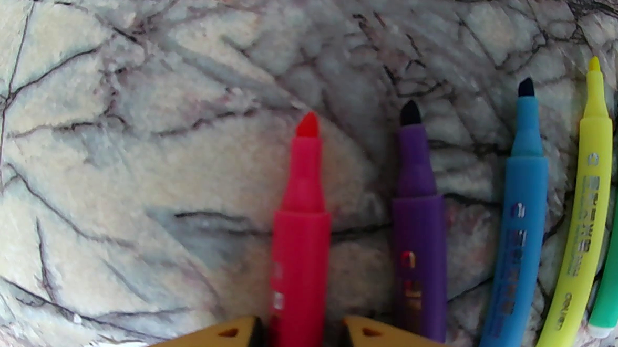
With x set to the uncapped pink pen at x=302, y=213's center column, would img[:, :x] contain the purple pen at x=418, y=213's center?
no
Suppose the purple pen at x=418, y=213 is dragged straight away from the uncapped pink pen at x=302, y=213. Which way does it move in the camera's view, right or left?
right
